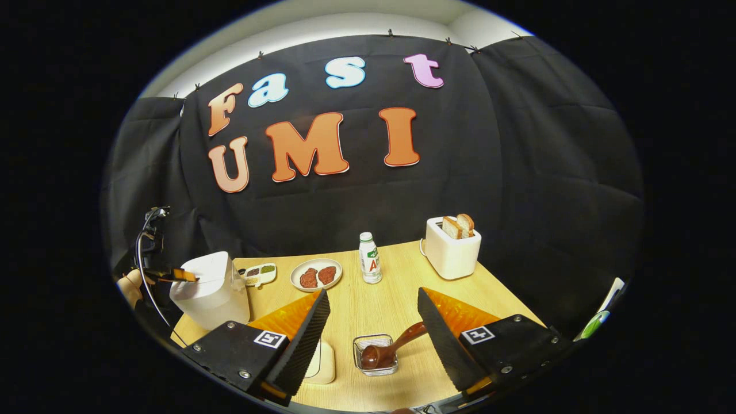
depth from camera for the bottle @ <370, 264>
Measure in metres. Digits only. 0.54
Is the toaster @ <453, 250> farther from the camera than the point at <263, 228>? No.
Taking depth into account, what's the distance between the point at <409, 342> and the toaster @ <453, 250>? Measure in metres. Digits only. 0.30
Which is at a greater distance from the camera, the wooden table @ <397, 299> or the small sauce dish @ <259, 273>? small sauce dish
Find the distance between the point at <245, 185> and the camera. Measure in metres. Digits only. 0.79
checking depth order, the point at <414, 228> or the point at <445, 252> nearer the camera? point at <445, 252>
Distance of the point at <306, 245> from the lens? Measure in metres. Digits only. 0.91
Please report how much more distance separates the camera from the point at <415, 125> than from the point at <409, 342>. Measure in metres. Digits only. 0.43
